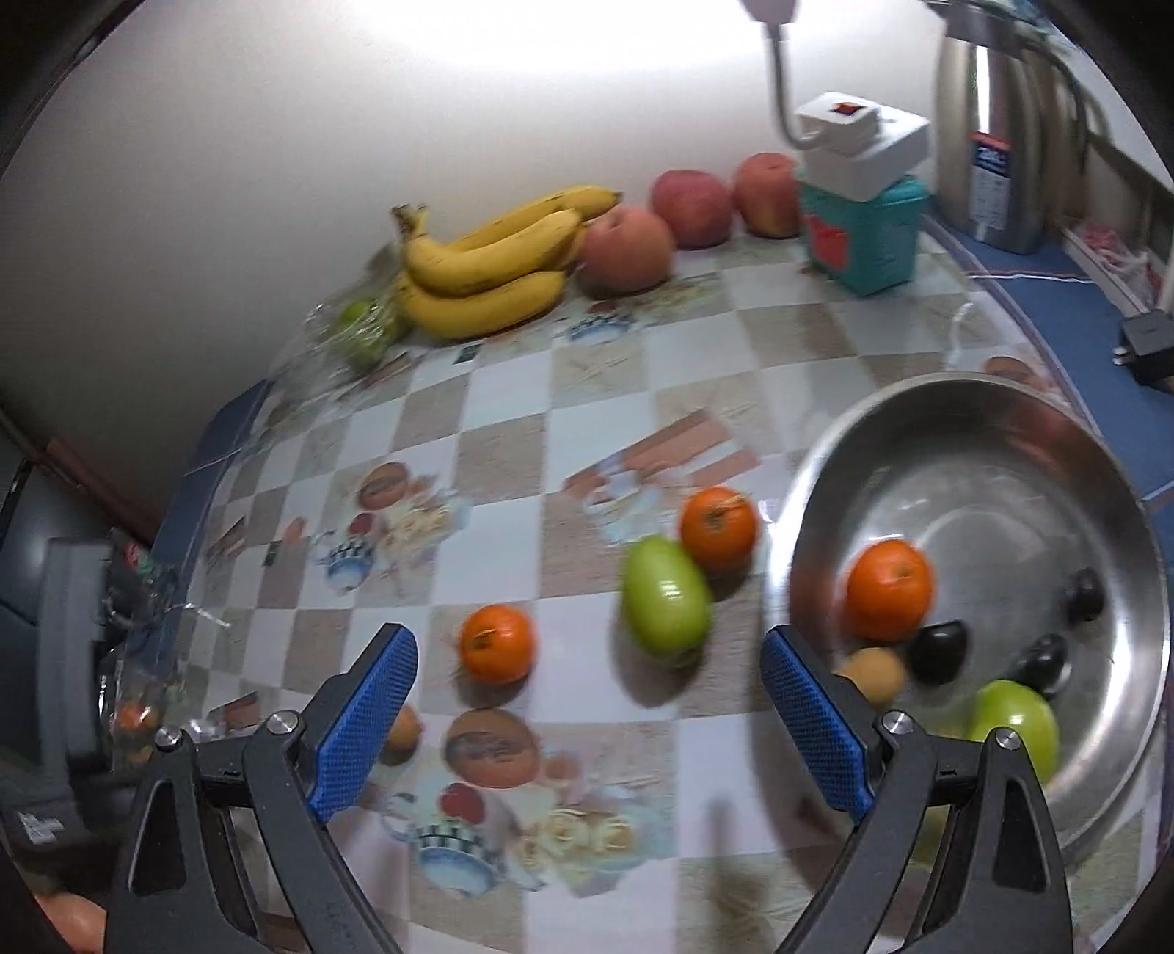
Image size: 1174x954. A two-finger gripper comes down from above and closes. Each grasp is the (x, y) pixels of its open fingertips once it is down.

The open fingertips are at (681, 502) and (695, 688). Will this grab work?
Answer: Yes

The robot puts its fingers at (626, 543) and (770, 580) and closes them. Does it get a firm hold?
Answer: No

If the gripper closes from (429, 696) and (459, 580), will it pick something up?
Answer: No

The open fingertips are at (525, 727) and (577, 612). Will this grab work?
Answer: No

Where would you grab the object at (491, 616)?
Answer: [[482, 703], [533, 595]]

